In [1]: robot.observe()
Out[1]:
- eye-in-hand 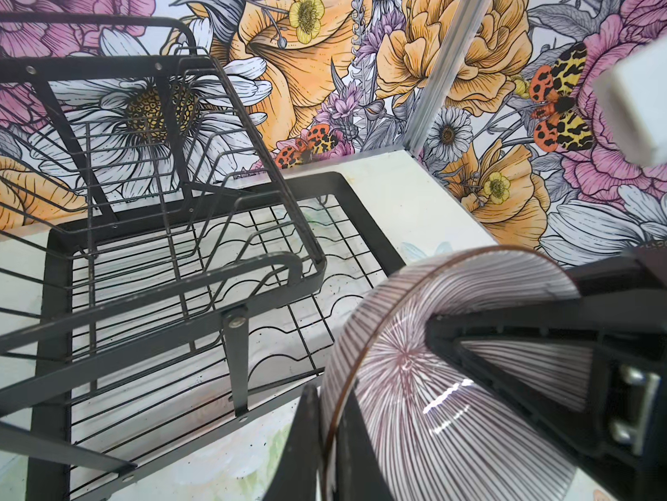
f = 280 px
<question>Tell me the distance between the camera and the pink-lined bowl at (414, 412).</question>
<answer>0.129 metres</answer>
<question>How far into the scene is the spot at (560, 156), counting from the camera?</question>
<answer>0.502 metres</answer>
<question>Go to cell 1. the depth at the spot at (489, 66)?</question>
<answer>0.555 metres</answer>
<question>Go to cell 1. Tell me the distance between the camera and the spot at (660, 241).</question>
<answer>0.433 metres</answer>
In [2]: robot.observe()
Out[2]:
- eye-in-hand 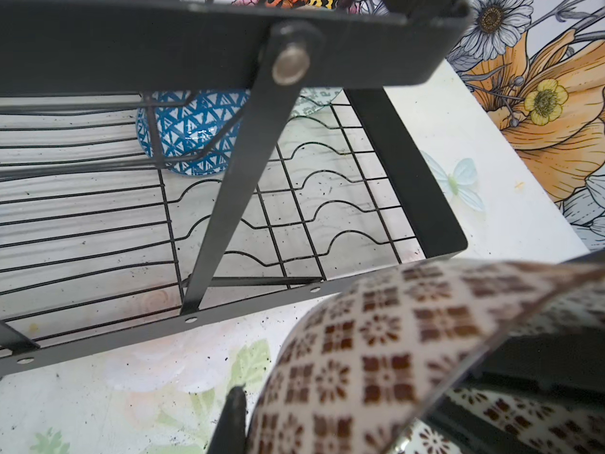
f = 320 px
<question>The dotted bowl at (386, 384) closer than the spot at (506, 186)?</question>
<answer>yes</answer>
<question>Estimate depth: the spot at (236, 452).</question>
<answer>0.068 metres</answer>
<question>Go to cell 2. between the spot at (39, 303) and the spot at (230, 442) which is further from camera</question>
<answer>the spot at (39, 303)</answer>
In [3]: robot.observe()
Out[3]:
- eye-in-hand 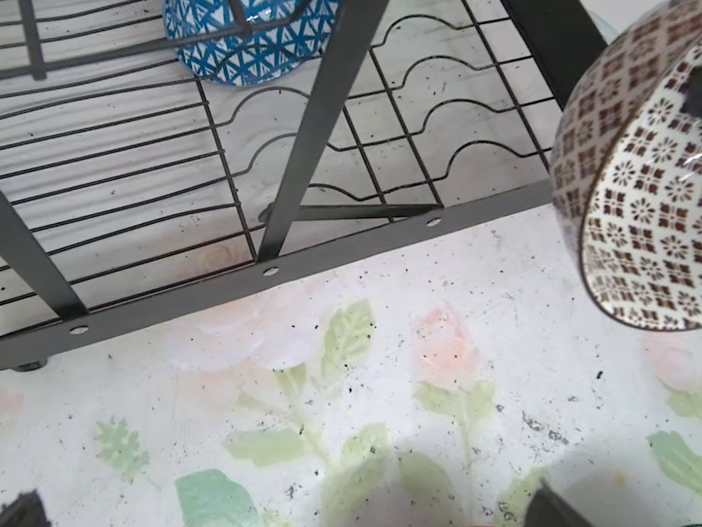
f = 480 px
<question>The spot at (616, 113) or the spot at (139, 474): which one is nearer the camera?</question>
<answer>the spot at (616, 113)</answer>
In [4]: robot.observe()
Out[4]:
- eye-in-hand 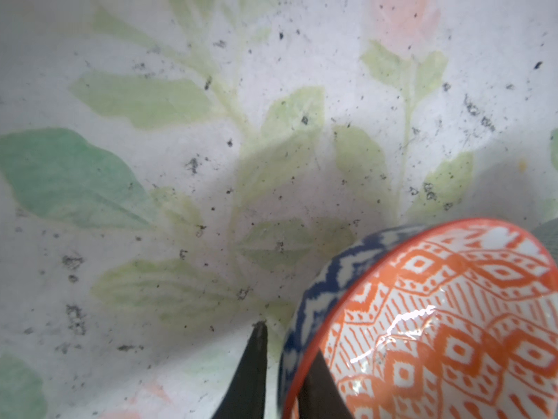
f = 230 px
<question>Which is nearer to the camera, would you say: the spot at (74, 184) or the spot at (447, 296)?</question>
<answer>the spot at (74, 184)</answer>
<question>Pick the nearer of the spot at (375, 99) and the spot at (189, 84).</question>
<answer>the spot at (189, 84)</answer>
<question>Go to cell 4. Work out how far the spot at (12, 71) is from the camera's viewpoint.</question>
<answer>0.077 metres</answer>
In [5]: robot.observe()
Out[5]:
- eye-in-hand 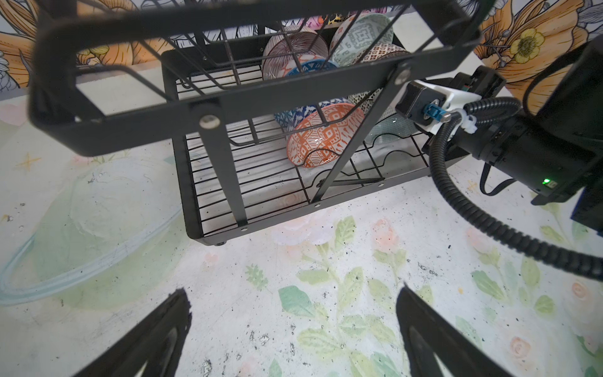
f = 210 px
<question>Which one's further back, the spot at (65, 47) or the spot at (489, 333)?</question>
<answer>the spot at (489, 333)</answer>
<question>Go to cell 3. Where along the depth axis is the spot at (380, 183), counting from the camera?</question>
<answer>0.344 metres</answer>
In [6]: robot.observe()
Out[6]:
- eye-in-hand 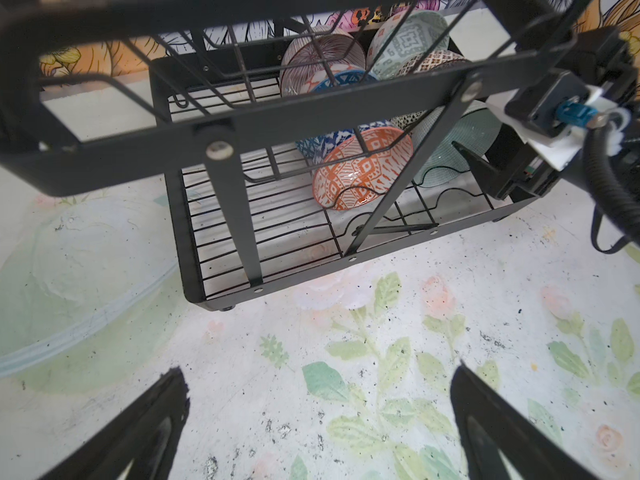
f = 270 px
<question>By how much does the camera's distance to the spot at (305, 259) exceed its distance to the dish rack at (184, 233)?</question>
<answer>0.051 metres</answer>
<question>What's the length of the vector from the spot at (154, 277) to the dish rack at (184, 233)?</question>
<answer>0.069 metres</answer>
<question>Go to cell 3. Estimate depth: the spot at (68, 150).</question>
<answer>0.290 metres</answer>
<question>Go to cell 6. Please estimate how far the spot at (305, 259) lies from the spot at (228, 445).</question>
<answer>0.184 metres</answer>
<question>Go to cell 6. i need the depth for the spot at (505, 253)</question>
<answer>0.360 metres</answer>
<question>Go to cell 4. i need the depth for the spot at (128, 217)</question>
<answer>0.093 metres</answer>
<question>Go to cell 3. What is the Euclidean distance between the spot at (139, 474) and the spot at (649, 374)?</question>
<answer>0.329 metres</answer>
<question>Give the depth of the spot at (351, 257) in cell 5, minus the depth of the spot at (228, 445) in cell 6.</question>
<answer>0.052 metres</answer>
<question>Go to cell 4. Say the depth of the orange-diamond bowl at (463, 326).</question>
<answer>0.120 metres</answer>
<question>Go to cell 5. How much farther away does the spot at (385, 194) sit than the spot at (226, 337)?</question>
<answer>0.095 metres</answer>
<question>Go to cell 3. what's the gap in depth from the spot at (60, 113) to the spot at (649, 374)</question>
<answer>0.060 metres</answer>
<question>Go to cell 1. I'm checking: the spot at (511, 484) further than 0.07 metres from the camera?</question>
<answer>yes</answer>
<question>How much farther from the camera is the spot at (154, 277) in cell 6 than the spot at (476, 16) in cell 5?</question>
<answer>0.202 metres</answer>
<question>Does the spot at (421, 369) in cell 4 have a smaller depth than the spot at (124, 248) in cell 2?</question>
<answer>yes</answer>
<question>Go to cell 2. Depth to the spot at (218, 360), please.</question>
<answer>0.261 metres</answer>
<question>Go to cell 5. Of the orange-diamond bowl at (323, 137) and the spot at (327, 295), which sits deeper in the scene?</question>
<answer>the orange-diamond bowl at (323, 137)</answer>
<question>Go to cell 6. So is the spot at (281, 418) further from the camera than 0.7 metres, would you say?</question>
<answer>no</answer>
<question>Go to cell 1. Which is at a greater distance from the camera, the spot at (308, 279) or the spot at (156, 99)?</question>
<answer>the spot at (156, 99)</answer>
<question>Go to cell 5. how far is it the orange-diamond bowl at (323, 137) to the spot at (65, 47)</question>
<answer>0.312 metres</answer>
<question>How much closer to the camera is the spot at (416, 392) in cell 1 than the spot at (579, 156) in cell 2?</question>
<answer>0.422 metres</answer>
